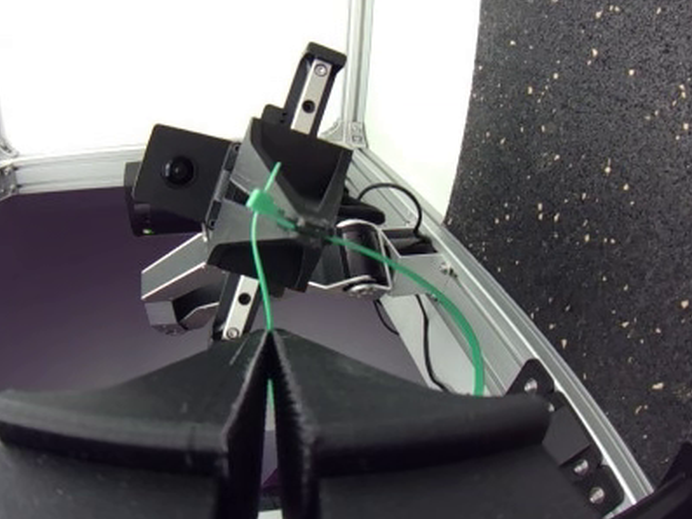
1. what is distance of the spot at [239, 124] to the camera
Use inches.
28.2
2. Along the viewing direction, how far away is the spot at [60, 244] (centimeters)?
132.5
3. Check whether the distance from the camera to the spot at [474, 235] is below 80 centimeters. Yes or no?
Yes
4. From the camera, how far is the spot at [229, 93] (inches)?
26.7
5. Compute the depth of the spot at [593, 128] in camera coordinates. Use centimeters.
25.7
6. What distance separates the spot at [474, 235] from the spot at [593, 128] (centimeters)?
19.9
